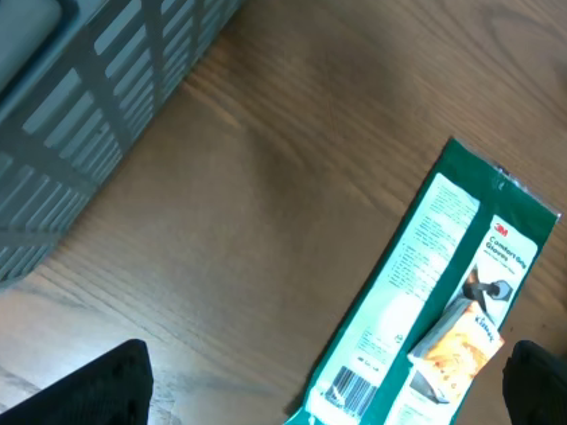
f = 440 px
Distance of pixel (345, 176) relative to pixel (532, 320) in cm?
23.8 cm
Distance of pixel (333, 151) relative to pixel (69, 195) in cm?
21.8 cm
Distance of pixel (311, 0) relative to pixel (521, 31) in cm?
23.5 cm
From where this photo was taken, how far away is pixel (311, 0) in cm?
40.5 cm
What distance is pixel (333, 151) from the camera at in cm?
39.3 cm
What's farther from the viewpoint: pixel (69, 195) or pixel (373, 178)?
Pixel (373, 178)
